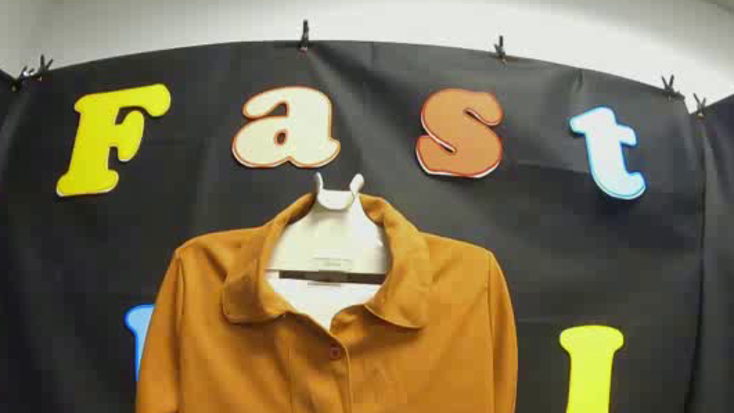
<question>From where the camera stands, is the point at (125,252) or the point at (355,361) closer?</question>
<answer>The point at (355,361).</answer>
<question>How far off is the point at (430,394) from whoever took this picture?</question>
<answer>~431 millimetres.</answer>
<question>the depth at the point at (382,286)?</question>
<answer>~461 millimetres.</answer>
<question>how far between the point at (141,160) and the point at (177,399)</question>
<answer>~702 millimetres.</answer>
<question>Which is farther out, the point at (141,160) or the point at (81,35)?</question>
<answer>The point at (81,35).</answer>
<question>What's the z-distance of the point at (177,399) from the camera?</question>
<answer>~413 millimetres.</answer>
